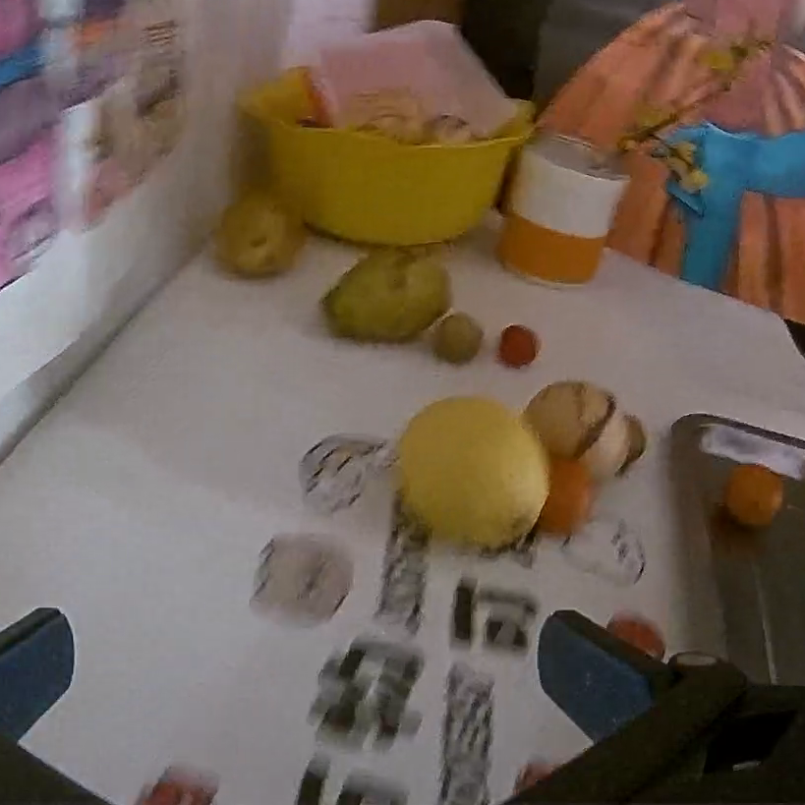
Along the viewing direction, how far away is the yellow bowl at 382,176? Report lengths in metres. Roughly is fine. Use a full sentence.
The camera is separated from the yellow bowl at 382,176 by 0.44 m.
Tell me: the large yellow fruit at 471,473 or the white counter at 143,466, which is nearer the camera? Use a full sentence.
Between the large yellow fruit at 471,473 and the white counter at 143,466, the one more in the foreground is the large yellow fruit.
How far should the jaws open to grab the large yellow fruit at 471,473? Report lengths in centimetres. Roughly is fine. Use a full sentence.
The real width of the large yellow fruit at 471,473 is roughly 6 cm.
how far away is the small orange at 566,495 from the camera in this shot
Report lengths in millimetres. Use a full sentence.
Looking through the camera, the small orange at 566,495 is about 284 mm away.
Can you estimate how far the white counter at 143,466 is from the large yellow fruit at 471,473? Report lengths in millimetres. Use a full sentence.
In the real scene, the large yellow fruit at 471,473 and the white counter at 143,466 are separated by 130 mm, point to point.
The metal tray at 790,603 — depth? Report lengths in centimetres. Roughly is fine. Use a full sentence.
The estimated depth of the metal tray at 790,603 from the camera is 27 cm.
